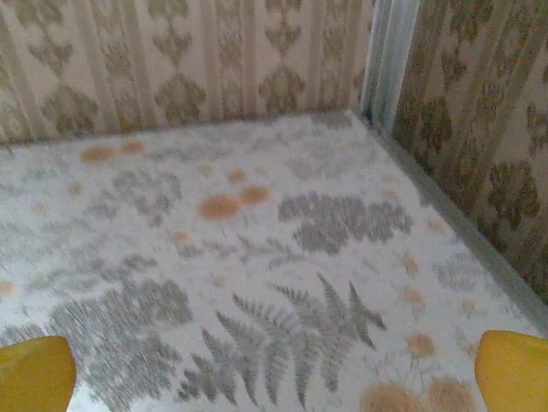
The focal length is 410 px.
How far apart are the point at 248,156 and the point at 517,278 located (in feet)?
0.975

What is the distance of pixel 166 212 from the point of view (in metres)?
0.398

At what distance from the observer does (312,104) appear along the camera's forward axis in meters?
0.591

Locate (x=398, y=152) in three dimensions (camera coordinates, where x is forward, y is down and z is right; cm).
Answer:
(50.1, -6.7, 15.4)

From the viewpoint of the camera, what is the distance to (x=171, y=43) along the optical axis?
49.2cm

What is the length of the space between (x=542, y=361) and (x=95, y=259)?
13.50 inches

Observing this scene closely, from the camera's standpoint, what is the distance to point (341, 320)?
12.08 inches

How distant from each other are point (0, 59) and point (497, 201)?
0.570 m

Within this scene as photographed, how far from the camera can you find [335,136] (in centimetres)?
51.5

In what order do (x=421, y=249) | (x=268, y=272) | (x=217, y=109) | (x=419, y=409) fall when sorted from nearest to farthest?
1. (x=419, y=409)
2. (x=268, y=272)
3. (x=421, y=249)
4. (x=217, y=109)

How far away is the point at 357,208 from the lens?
0.408 m

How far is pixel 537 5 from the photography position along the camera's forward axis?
1.094 ft

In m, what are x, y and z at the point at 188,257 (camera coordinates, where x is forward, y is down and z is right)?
(0.353, 0.045, -0.075)

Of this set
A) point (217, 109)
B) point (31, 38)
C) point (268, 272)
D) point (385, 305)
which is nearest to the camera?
point (385, 305)

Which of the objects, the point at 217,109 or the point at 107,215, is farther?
the point at 217,109

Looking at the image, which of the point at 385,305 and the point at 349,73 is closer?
the point at 385,305

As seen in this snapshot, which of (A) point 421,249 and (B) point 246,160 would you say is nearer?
(A) point 421,249

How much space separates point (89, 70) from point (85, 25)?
5.2 cm

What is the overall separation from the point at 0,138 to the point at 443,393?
56.4cm

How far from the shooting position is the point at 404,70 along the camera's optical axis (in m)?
0.540

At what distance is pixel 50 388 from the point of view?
8.4 centimetres

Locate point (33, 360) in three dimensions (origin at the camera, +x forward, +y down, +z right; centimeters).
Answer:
(7.9, 3.0, -4.7)

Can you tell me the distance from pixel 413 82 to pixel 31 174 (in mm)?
477
